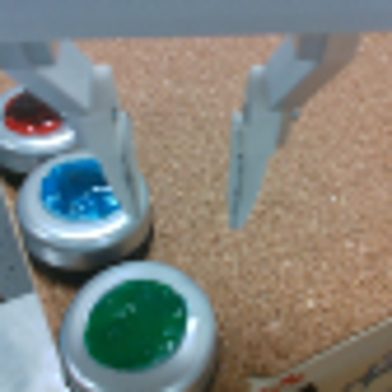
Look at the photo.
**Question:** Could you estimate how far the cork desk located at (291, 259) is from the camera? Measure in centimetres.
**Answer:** about 27.9 cm

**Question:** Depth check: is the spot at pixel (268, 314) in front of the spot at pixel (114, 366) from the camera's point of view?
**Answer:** no

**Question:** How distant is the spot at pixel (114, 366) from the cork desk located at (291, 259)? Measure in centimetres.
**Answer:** about 12.2 cm

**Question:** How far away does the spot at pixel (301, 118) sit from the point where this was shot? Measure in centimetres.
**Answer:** about 36.2 cm

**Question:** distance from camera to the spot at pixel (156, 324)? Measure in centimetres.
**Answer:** about 20.9 cm

